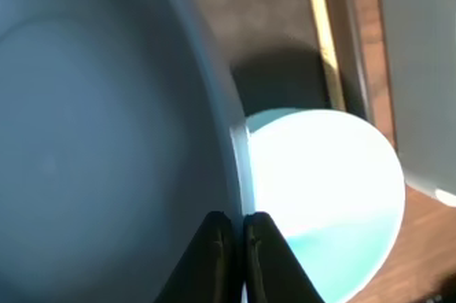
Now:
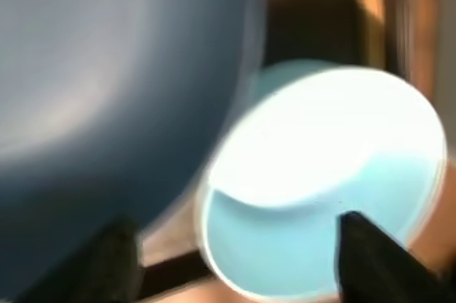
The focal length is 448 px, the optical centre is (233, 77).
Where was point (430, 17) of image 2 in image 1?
[386, 64]
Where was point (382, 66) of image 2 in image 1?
[343, 108]
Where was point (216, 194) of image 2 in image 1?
hidden
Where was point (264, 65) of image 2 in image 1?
[246, 114]
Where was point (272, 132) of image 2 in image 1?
[258, 173]
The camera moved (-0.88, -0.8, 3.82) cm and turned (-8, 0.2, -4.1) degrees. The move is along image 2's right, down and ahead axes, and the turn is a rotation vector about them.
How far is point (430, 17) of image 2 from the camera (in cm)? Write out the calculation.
Match in image 1: (386, 64)
Lens distortion: small
With the camera's turn undone = (386, 64) rotated by (8, -0.2, 4.1) degrees = (389, 12)
Disparity in x = 389 − 430 = -41 px
Pixels from centre = 389 − 233 = 156 px
Depth = (focal length × move right − pixels from centre × move ahead) ÷ disparity = (448 × (-0.88) − 156 × 3.82) ÷ (-41) = (-394.24 − 595.92) ÷ (-41) = -990.16 ÷ (-41) = 24.2 cm
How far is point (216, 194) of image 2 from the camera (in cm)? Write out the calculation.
Match in image 1: hidden, so can't triangulate
Depth ≈ 23.0 cm
